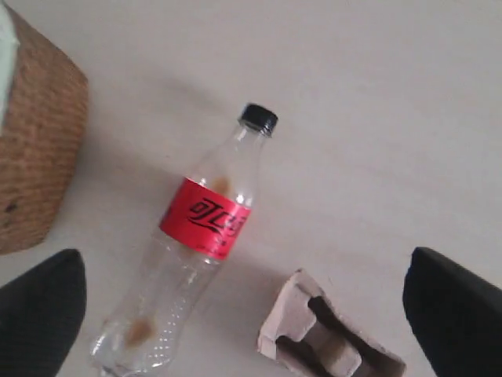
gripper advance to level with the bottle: 6 inches
